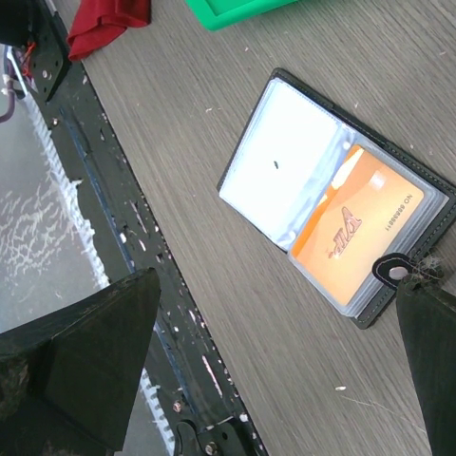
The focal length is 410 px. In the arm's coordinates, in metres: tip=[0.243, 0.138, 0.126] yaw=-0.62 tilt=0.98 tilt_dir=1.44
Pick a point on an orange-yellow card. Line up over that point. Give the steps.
Orange-yellow card: pixel (370, 199)
Going straight down, the gripper lands at: (384, 255)
Offset right in the image ≈ -0.008 m
Offset up in the image ≈ 0.032 m
Image right, in the arm's axes = (cos(yaw), sin(yaw)) = (cos(-0.62), sin(-0.62)) = (0.814, -0.581)
Image up, in the arm's axes = (-sin(yaw), cos(yaw)) = (0.581, 0.814)
Move = offset right · image right + offset up · image up = -0.008 · (0.814, -0.581) + 0.032 · (0.581, 0.814) = (0.012, 0.031) m
Goal = tip + move = (0.243, 0.138) + (0.012, 0.031) = (0.255, 0.169) m
Length of the move = √(0.012² + 0.031²) = 0.033 m
Lined up before moving (within 0.02 m)? 0.033 ≥ 0.02, so no
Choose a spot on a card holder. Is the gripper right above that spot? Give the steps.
Card holder: pixel (314, 170)
Going straight down, the gripper lands at: (384, 255)
Offset right in the image ≈ -0.048 m
Offset up in the image ≈ 0.052 m
Image right, in the arm's axes = (cos(yaw), sin(yaw)) = (cos(-0.62), sin(-0.62)) = (0.814, -0.581)
Image up, in the arm's axes = (-sin(yaw), cos(yaw)) = (0.581, 0.814)
Move = offset right · image right + offset up · image up = -0.048 · (0.814, -0.581) + 0.052 · (0.581, 0.814) = (-0.009, 0.070) m
Goal = tip + move = (0.243, 0.138) + (-0.009, 0.070) = (0.234, 0.208) m
Length of the move = √((-0.009)² + 0.070²) = 0.071 m
Lined up (within 0.02 m)? 0.071 ≥ 0.02, so no
